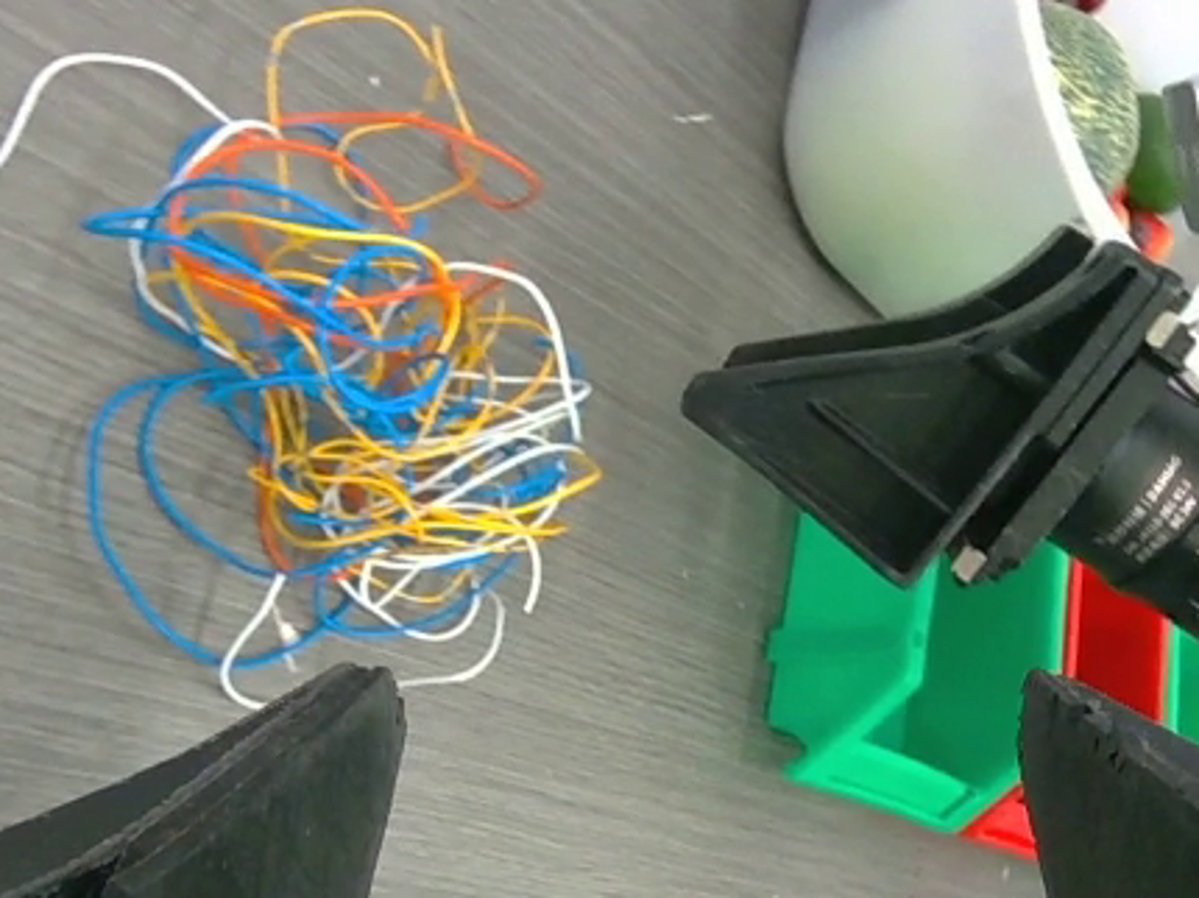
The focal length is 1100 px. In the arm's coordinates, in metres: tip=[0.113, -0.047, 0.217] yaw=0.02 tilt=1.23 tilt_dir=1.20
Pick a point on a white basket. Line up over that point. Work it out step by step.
White basket: at (935, 165)
Where the gripper would land: (142, 732)
Error right in the image ≈ 0.257 m
Error up in the image ≈ 0.236 m
Image right, in the arm's axes = (cos(yaw), sin(yaw)) = (cos(0.02), sin(0.02)) = (1.000, 0.020)
Image up, in the arm's axes = (-sin(yaw), cos(yaw)) = (-0.020, 1.000)
Move = error right × image right + error up × image up = 0.257 × (1.000, 0.020) + 0.236 × (-0.020, 1.000) = (0.252, 0.241) m
Goal = tip + move = (0.113, -0.047) + (0.252, 0.241) = (0.365, 0.194) m
Length of the move = √(0.252² + 0.241²) = 0.349 m
Lined up already (within 0.02 m)? 0.349 ≥ 0.02, so no
